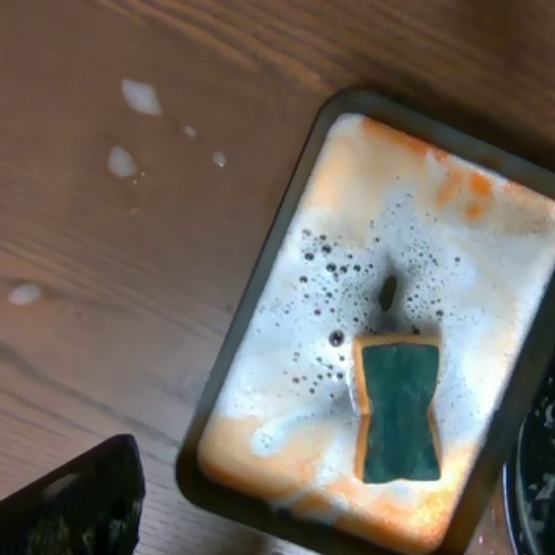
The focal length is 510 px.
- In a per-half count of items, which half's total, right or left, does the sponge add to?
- Right.
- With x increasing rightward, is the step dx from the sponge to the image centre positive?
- No.
